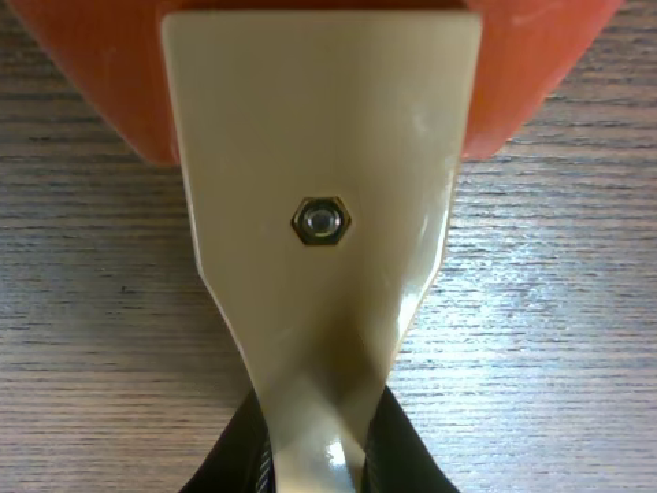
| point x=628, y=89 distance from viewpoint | 2.7 inches |
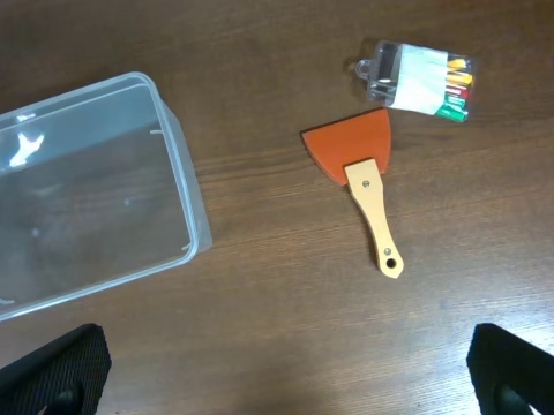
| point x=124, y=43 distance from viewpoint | 18.3 inches |
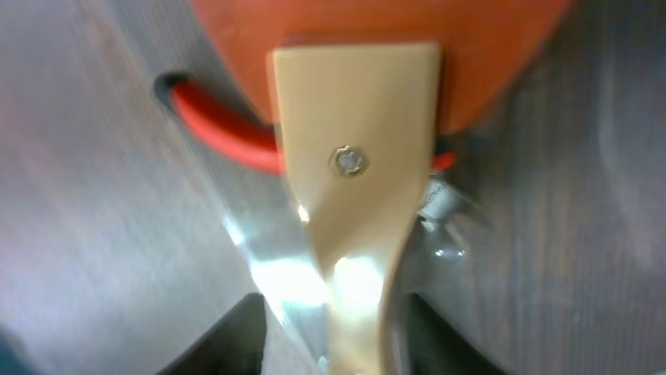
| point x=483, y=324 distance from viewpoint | 5.2 inches |
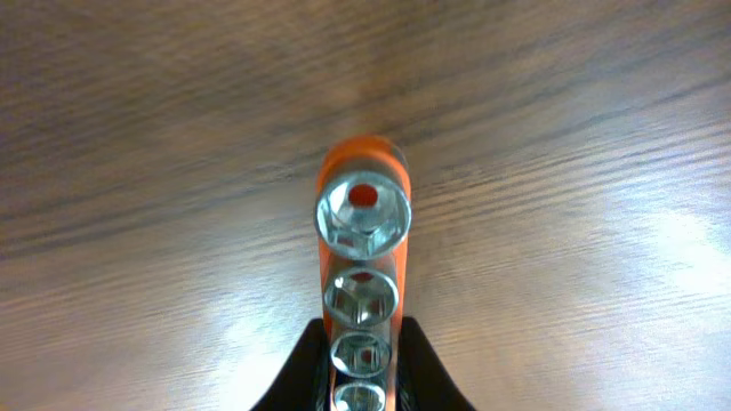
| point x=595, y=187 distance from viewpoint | 3.8 inches |
